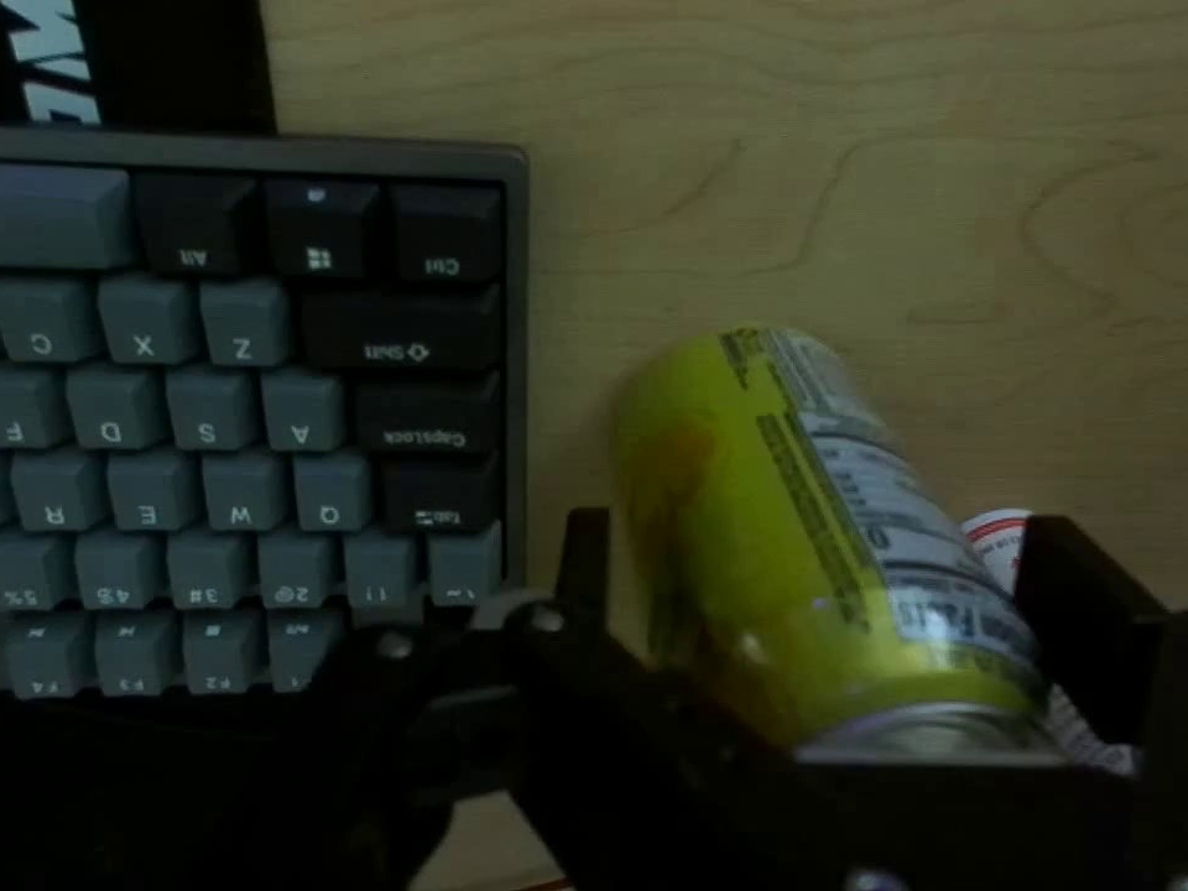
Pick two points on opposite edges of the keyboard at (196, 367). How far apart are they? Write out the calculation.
Real span ≈ 13.0 cm
Edge pixels: (196, 137), (196, 694)
Apparent span = 694 − 137 = 557 px
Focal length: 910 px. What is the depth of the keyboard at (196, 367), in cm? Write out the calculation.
Depth = focal length × real span / apparent span = 910 × 13.0 / 557 = 21.2 cm
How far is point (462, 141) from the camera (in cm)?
19.9
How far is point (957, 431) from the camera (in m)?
0.253
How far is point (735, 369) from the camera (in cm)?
20.1
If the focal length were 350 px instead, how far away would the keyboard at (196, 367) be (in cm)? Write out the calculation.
Depth = focal length × real span / apparent span = 350 × 13.0 / 557 = 8.2 cm
